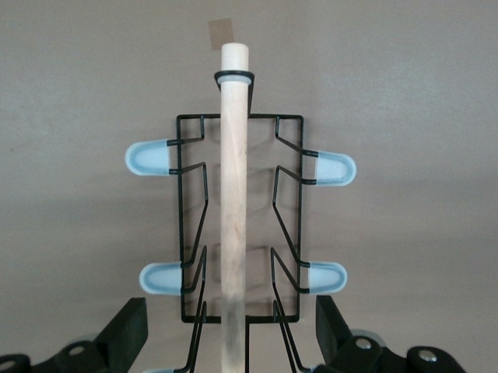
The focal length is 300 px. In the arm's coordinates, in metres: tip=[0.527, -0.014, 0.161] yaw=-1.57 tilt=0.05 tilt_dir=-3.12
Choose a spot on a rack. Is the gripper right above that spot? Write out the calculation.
Rack: at (299, 217)
Going straight down, the gripper lands at: (232, 302)
Offset right in the picture ≈ 0.063 m
Offset up in the picture ≈ 0.007 m
Picture right, in the arm's axes = (cos(yaw), sin(yaw)) = (cos(-1.57), sin(-1.57)) = (0.001, -1.000)
Picture up, in the arm's axes = (-sin(yaw), cos(yaw)) = (1.000, 0.001)
Move = offset right × picture right + offset up × picture up = 0.063 × (0.001, -1.000) + 0.007 × (1.000, 0.001) = (0.007, -0.063) m
Goal = tip + move = (0.527, -0.014) + (0.007, -0.063) = (0.534, -0.077) m
Length of the move = √(0.007² + (-0.063)²) = 0.063 m
Lined up (within 0.02 m)? 0.063 ≥ 0.02, so no
